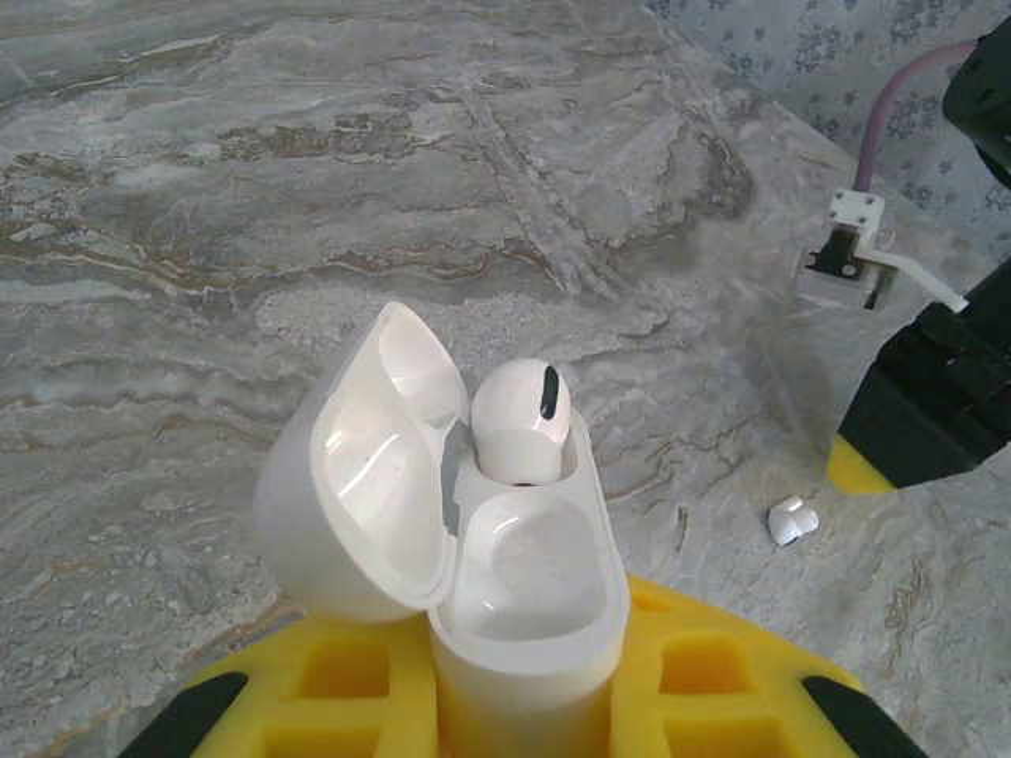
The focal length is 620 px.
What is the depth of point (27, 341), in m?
0.244
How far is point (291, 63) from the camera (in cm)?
39.1
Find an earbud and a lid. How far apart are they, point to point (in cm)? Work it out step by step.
Earbud: at (522, 414), depth ~ 8.0 cm
Lid: at (356, 540), depth ~ 5.9 cm
Gap across the image ~ 2.0 cm
Depth gap = 8.0 - 5.9 = 2.1 cm
Distance = sqrt(gap across the image**2 + depth gap**2) = sqrt(2.0**2 + 2.1**2) = 2.9 cm
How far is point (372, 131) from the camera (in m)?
0.379
